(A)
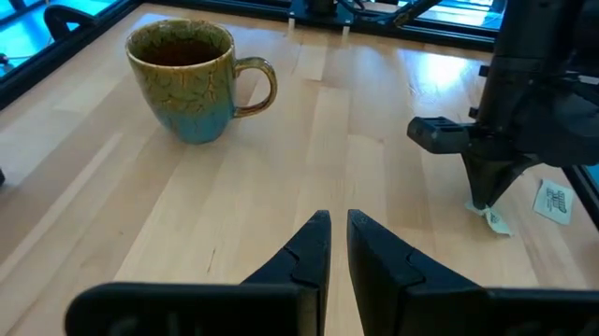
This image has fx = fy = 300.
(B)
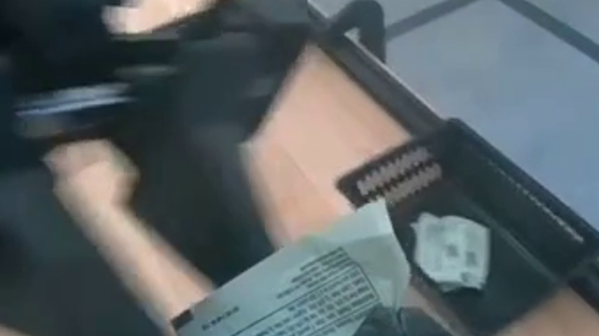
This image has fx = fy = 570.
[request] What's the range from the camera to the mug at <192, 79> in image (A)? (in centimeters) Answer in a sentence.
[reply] I'd say 27.6 centimetres.
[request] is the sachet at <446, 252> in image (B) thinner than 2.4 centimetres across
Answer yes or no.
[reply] No.
